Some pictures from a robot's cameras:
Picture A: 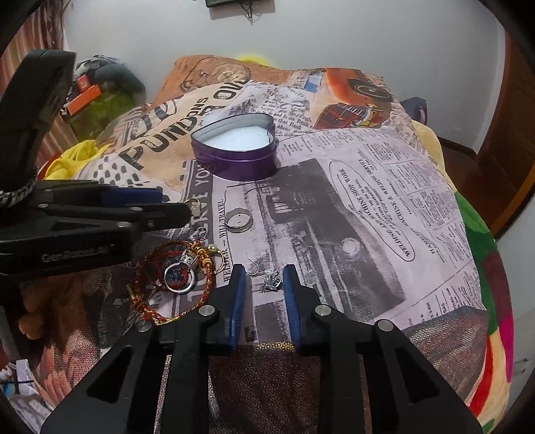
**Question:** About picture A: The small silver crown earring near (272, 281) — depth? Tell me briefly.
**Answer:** Estimated at 12.4 centimeters.

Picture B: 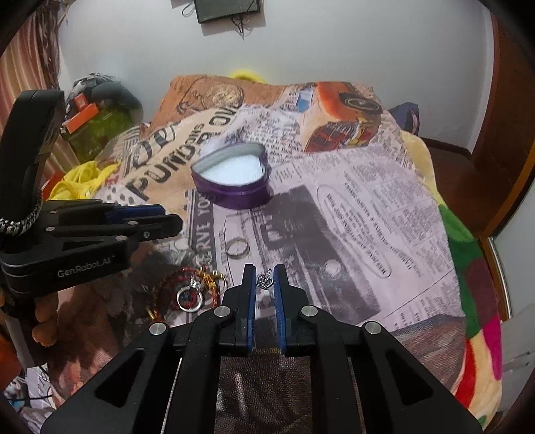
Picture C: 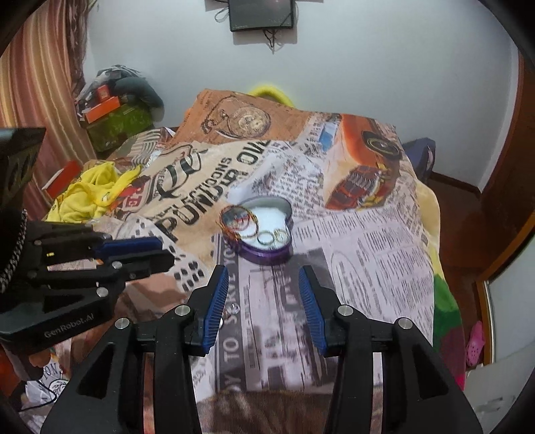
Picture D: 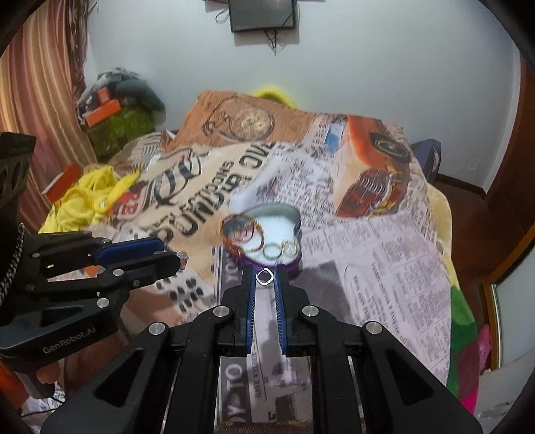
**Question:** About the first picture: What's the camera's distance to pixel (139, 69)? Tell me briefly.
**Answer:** It's roughly 109.2 centimeters from the lens.

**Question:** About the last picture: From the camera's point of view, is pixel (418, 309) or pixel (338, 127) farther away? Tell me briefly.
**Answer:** My answer is pixel (338, 127).

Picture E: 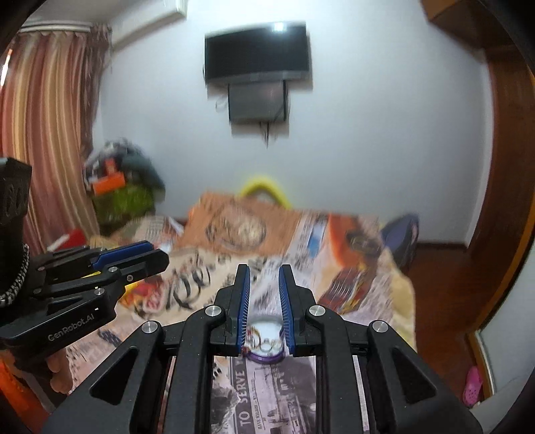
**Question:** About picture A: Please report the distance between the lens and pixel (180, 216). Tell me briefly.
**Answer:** Its depth is about 14.4 centimeters.

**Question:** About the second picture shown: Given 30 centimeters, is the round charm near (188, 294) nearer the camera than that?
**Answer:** Yep

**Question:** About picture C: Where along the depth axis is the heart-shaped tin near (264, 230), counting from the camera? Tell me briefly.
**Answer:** 27.4 centimeters or so.

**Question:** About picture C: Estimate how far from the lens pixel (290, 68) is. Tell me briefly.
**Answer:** 105.9 centimeters or so.

